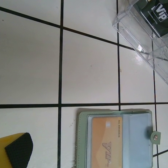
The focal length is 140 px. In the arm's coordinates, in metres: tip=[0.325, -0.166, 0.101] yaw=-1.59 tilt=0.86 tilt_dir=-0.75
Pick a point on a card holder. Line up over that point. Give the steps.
Card holder: pixel (137, 139)
Spot straight below the gripper: (52, 125)
Offset right in the picture ≈ 0.139 m
Offset up in the picture ≈ -0.032 m
Picture right, in the arm's axes = (cos(yaw), sin(yaw)) = (cos(-1.59), sin(-1.59)) = (-0.019, -1.000)
Picture up, in the arm's axes = (-sin(yaw), cos(yaw)) = (1.000, -0.019)
Move = offset right × picture right + offset up × picture up = 0.139 × (-0.019, -1.000) + (-0.032) × (1.000, -0.019) = (-0.035, -0.138) m
New position = tip + move = (0.325, -0.166) + (-0.035, -0.138) = (0.290, -0.304) m
Distance to move = √((-0.035)² + (-0.138)²) = 0.142 m
Lined up before moving (within 0.02 m)? 0.142 ≥ 0.02, so no
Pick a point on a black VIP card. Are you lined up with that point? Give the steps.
Black VIP card: pixel (161, 17)
Spot straight below the gripper: (52, 125)
Offset right in the picture ≈ 0.157 m
Offset up in the picture ≈ 0.170 m
Picture right, in the arm's axes = (cos(yaw), sin(yaw)) = (cos(-1.59), sin(-1.59)) = (-0.019, -1.000)
Picture up, in the arm's axes = (-sin(yaw), cos(yaw)) = (1.000, -0.019)
Move = offset right × picture right + offset up × picture up = 0.157 × (-0.019, -1.000) + 0.170 × (1.000, -0.019) = (0.167, -0.160) m
New position = tip + move = (0.325, -0.166) + (0.167, -0.160) = (0.492, -0.326) m
Distance to move = √(0.167² + (-0.160)²) = 0.231 m
Lined up (within 0.02 m)? 0.231 ≥ 0.02, so no
